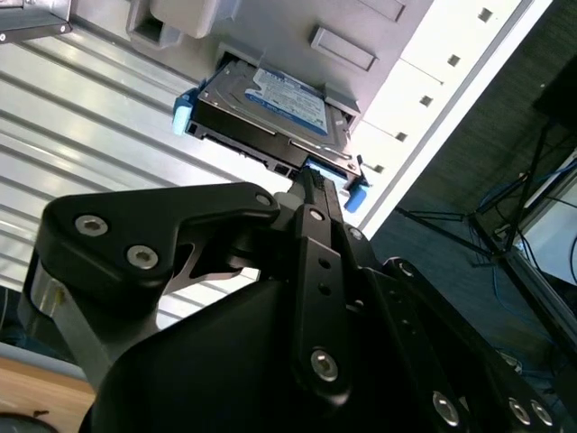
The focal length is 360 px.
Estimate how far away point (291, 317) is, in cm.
7.7
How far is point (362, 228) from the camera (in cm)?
41.0
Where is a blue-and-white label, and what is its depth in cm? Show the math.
Location: (287, 96)
Opposite edges: (253, 80), (325, 116)
Span in pixels = √((325 − 253)² + (116 − 80)²) = 80 px
True span ≈ 5.8 cm
Depth = focal length × true span ÷ span in pixels = 360 × 5.8 ÷ 80 = 26.1 cm
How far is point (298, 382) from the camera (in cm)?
6.2
